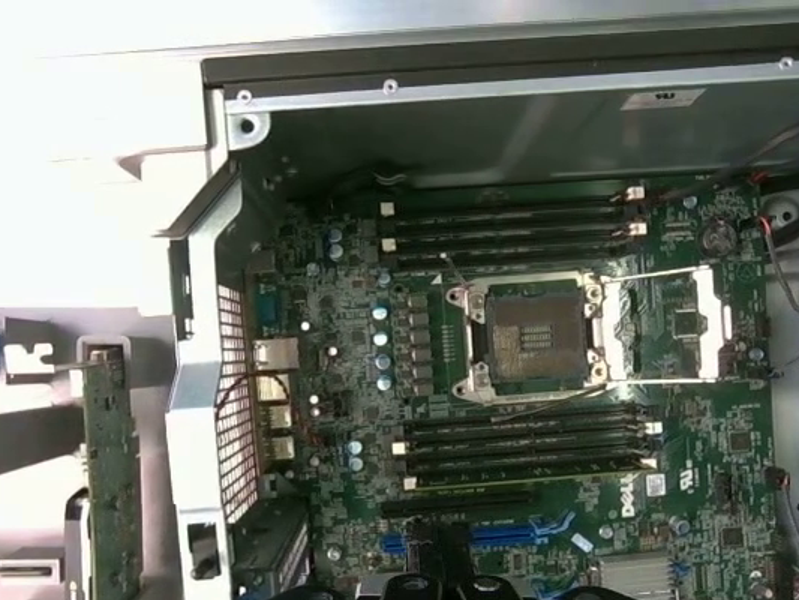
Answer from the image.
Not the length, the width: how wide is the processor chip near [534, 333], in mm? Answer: The processor chip near [534, 333]: about 58 millimetres.
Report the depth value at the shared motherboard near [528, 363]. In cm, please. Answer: 35.0 centimetres.
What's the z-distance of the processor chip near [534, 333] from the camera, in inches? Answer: 13.8 inches from the camera.
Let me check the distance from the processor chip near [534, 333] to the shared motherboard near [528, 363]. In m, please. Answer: Just about 0.018 metres.
